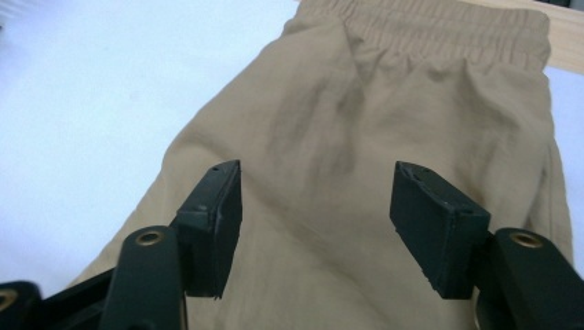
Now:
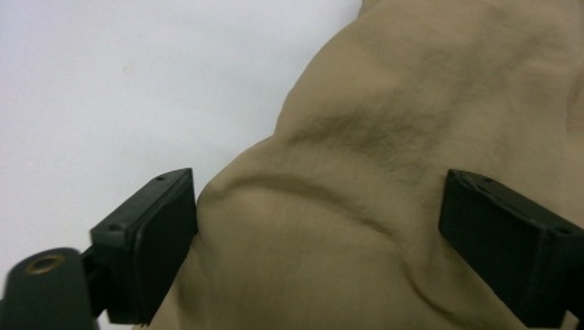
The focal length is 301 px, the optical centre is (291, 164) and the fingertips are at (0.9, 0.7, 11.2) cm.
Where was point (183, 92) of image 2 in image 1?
[166, 112]
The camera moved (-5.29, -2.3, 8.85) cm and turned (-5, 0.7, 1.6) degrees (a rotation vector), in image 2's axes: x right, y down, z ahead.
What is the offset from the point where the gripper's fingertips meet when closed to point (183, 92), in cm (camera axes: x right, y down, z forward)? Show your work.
Match in image 1: (166, 112)
Lens distortion: small
Without the rotation = (166, 112) rotated by (5, -0.7, -1.6) degrees = (157, 88)
Shift in x = 157 - 183 = -26 px
Pixels from centre = 157 - 291 = -134 px
Depth = (focal length * move right - pixels from centre * move ahead) / shift = (301 * (-5.29) - (-134) * 8.85) / (-26) = (-1592.29 - (-1185.9)) / (-26) = -406.39 / (-26) = 15.6 cm
Right of the camera = (x - centre x) * depth / focal length = (183 - 291) * 15.6 / 301 = -5.6 cm
Down from the camera = (y - centre y) * depth / focal length = (92 - 164) * 15.6 / 301 = -3.7 cm
Offset = (right, down, depth) - fingertips = (-5.6, -3.7, 15.6) - (0.9, 0.7, 11.2) = (-6.5, -4.4, 4.4) cm
Between the fingers? no
